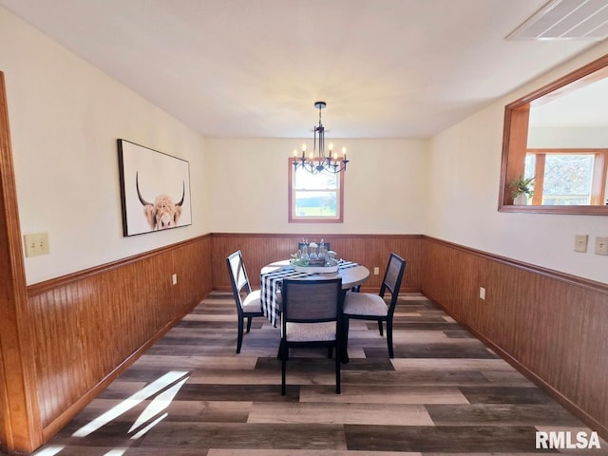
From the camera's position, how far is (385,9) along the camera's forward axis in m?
1.31

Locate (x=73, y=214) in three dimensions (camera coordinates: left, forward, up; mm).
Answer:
(1521, 1715, 91)

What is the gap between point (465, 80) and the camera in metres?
2.04

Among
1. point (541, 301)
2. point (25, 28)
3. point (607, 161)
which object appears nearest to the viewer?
point (25, 28)

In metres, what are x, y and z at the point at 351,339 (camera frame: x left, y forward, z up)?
(-0.49, 2.67, -1.15)

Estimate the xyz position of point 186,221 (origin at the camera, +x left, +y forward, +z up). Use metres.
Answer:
(1.46, 3.24, 0.08)

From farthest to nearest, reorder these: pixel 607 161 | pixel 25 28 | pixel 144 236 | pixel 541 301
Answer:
1. pixel 607 161
2. pixel 144 236
3. pixel 541 301
4. pixel 25 28

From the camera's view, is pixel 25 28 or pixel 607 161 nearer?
pixel 25 28

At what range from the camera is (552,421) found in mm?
1666

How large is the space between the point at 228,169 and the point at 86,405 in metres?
3.05

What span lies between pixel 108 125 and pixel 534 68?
3192 millimetres

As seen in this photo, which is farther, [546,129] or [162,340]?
[546,129]

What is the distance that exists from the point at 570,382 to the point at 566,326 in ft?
1.20

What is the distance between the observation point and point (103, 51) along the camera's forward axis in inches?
66.4

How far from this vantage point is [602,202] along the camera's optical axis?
121 inches

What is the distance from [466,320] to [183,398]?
287cm

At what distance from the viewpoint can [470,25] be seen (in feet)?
4.65

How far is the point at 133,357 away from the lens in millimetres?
2256

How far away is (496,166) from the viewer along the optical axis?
248 centimetres

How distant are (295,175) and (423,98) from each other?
6.78 feet

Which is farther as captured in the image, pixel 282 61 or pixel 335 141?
pixel 335 141

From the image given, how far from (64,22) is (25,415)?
7.10 feet

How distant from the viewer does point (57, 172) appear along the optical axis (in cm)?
160
